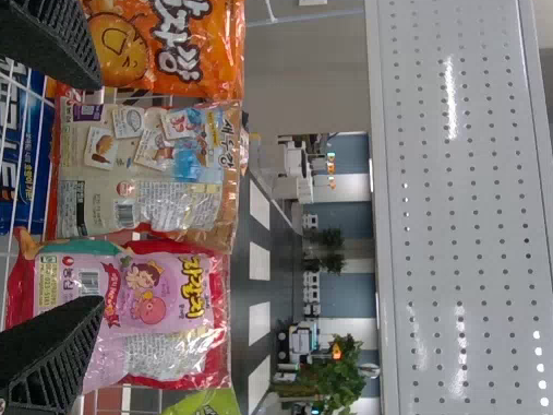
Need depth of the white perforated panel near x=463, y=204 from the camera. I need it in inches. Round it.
18 inches
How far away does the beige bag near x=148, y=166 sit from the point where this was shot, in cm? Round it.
43 centimeters
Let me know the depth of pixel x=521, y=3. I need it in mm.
501 millimeters
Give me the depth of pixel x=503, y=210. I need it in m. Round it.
0.46 meters
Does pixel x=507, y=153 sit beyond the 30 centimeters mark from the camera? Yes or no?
Yes
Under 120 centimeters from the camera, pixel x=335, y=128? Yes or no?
No
